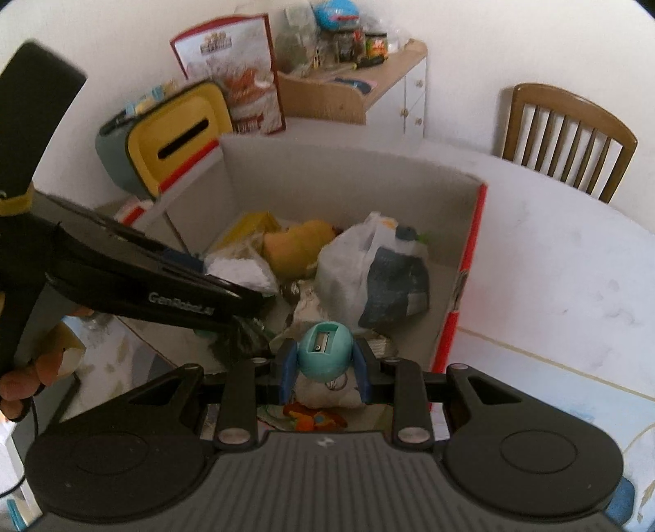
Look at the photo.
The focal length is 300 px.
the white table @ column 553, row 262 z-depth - 272 mm
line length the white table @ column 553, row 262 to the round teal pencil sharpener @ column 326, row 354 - 295 mm
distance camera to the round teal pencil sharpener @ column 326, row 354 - 122 mm
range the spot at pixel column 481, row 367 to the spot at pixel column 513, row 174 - 312 mm
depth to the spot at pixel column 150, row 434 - 51 mm
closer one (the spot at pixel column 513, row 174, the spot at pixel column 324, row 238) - the spot at pixel column 324, row 238
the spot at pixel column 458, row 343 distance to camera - 243 mm
